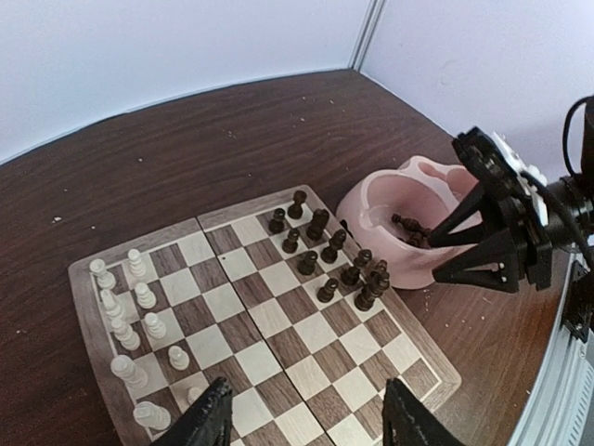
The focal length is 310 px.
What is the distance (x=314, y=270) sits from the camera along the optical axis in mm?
304

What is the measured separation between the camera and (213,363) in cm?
22.7

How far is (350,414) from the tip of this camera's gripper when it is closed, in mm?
166

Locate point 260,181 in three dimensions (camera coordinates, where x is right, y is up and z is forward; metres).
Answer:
(-0.059, 0.066, 0.402)

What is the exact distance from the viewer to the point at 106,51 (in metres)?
0.360

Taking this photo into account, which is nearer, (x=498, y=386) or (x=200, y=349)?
(x=200, y=349)

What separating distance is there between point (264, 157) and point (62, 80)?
1.146 ft

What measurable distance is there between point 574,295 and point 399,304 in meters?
0.393

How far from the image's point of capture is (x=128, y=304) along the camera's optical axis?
236 millimetres

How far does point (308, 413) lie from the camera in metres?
0.218

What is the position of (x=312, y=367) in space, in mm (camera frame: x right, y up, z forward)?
(6, -113, 244)

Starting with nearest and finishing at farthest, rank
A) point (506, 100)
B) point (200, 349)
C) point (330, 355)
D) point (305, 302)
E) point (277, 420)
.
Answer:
point (277, 420) < point (200, 349) < point (330, 355) < point (305, 302) < point (506, 100)

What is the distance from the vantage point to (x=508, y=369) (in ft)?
0.998

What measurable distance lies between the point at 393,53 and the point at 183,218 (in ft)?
2.297

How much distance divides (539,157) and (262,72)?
0.646 meters

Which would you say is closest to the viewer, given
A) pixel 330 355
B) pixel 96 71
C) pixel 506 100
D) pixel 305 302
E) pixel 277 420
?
pixel 277 420

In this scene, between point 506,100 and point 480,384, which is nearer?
point 480,384

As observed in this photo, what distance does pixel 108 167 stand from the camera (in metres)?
0.357

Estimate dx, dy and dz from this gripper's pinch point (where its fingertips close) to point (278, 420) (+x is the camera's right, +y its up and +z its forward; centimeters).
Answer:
(-2.1, -9.2, 11.7)

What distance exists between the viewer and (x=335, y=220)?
355 mm

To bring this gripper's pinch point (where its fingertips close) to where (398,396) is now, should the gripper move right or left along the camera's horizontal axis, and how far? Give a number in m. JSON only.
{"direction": "right", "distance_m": 0.026}

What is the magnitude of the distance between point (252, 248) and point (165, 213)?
12.1 cm

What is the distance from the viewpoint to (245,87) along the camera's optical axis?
0.562m

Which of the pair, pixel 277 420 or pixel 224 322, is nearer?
pixel 277 420

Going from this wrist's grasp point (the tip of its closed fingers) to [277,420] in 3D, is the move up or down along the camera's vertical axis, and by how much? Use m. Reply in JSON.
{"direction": "down", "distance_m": 0.092}

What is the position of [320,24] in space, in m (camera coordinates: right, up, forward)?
(0.035, 0.482, 0.617)

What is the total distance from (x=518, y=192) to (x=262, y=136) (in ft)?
1.233
